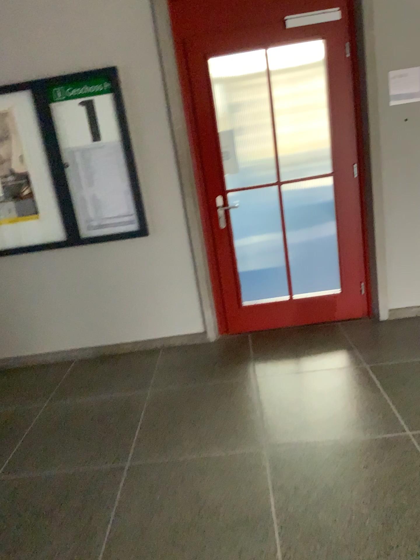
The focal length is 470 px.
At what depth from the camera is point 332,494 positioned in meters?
1.89

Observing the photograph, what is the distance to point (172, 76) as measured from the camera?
3088 mm

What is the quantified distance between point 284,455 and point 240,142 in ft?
6.78

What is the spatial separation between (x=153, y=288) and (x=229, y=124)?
1.30m

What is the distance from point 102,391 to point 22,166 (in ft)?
5.43

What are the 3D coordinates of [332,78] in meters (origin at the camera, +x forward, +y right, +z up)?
(3.10, 0.82, 1.30)

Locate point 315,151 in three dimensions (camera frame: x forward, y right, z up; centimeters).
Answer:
(324, 74, 86)

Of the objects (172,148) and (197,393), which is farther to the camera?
(172,148)

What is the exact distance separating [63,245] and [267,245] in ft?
4.89

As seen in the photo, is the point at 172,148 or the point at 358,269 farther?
the point at 358,269

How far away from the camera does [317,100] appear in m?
3.15

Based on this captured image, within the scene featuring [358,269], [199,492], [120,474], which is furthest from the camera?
[358,269]

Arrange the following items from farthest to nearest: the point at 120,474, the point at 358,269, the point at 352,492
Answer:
1. the point at 358,269
2. the point at 120,474
3. the point at 352,492

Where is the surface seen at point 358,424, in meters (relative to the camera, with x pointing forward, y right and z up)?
(2.30, 0.74, -0.74)

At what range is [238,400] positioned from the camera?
2.69 m

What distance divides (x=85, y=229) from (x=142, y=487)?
190 centimetres

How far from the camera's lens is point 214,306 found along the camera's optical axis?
353 cm

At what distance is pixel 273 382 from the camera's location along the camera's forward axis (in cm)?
282

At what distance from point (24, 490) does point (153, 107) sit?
7.81 ft

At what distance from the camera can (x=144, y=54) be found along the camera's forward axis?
120 inches

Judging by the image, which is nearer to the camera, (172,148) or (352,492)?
(352,492)

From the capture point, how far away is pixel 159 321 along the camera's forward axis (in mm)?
3537

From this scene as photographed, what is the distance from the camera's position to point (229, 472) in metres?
2.11
